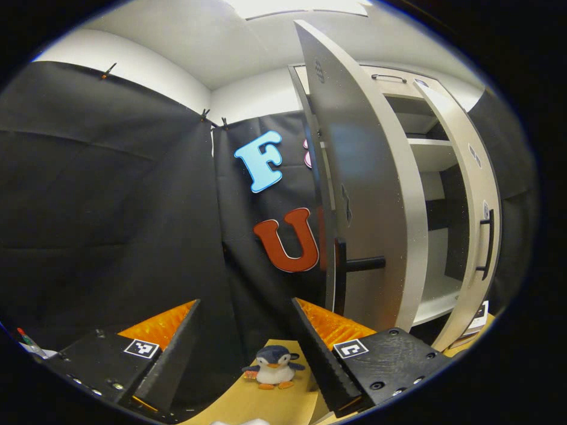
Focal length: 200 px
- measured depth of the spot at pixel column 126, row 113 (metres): 0.466
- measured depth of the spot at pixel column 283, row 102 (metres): 1.542
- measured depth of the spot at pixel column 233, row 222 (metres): 1.043
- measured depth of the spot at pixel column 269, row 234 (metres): 1.022
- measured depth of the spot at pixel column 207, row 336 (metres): 0.722
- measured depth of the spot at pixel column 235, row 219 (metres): 1.045
